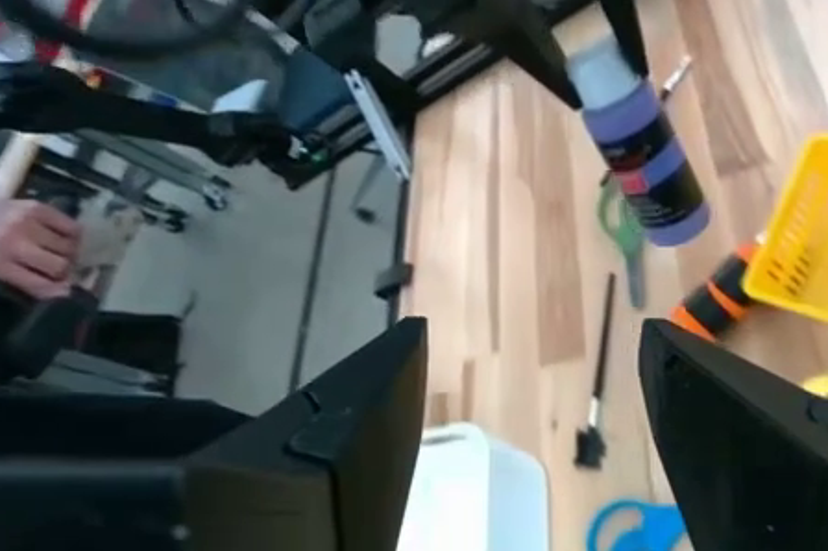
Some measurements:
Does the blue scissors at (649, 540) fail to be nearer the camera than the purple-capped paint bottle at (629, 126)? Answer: yes
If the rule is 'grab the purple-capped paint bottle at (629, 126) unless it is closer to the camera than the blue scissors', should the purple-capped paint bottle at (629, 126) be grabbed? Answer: no
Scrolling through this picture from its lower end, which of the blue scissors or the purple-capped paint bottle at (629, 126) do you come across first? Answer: the blue scissors
